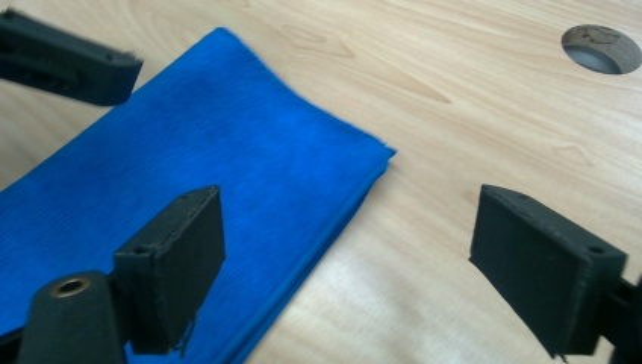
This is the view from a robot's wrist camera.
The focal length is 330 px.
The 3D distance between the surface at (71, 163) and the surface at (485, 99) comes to 24.4 cm.
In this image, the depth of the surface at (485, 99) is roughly 20.5 cm.
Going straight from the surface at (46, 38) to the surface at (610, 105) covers 28.3 cm.
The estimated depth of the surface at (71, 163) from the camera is 17.7 cm.
